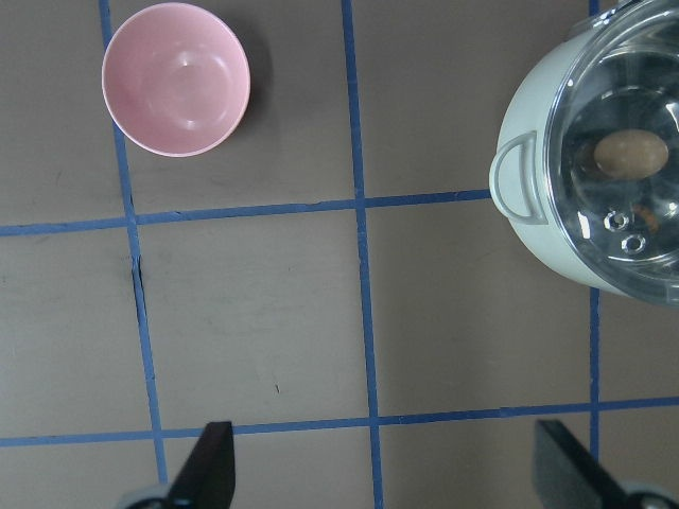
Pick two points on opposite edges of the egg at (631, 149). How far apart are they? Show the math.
Actual size ≈ 4.3 cm
Edges: (631, 129), (631, 179)
Size in the image = 179 - 129 = 50 px
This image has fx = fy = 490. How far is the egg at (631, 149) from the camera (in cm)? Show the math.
Distance from the camera = focal length · actual size / size in the image = 490 · 4.3 / 50 = 42.1 cm
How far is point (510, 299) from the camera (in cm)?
51.7
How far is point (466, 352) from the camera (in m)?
0.526
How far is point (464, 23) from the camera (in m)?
0.481
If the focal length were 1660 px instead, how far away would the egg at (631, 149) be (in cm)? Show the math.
Distance from the camera = focal length · actual size / size in the image = 1660 · 4.3 / 50 = 142.8 cm
